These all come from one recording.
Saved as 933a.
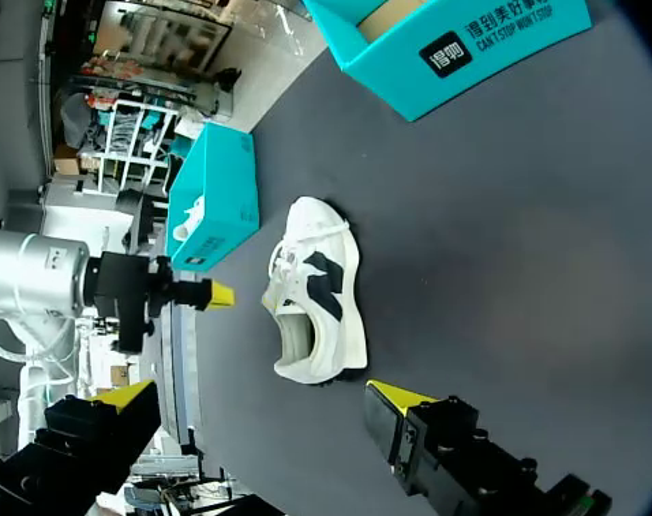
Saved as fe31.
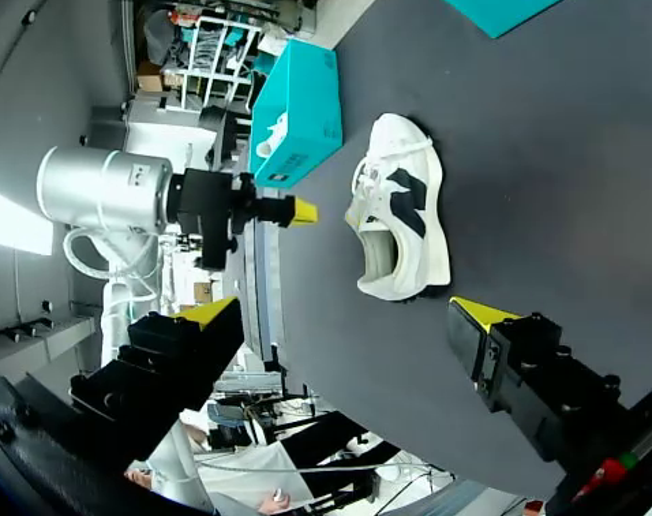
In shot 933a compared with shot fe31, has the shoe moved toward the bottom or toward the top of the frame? Toward the bottom.
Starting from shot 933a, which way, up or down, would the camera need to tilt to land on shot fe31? Down.
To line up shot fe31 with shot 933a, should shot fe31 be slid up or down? Down.
